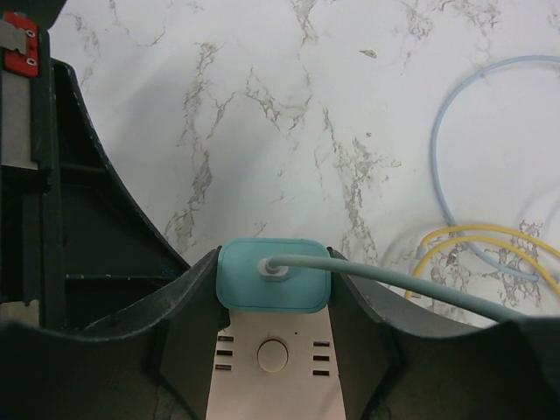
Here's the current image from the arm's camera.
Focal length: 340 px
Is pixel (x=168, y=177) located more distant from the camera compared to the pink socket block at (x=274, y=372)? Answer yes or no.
yes

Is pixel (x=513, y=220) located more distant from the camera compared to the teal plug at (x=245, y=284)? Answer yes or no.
yes

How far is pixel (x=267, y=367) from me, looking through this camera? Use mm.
It's 158 mm away.

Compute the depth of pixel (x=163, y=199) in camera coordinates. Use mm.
Somewhere near 212 mm.

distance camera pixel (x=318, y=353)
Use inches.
Its depth is about 6.2 in.

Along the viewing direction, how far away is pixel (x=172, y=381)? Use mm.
Looks like 77 mm.

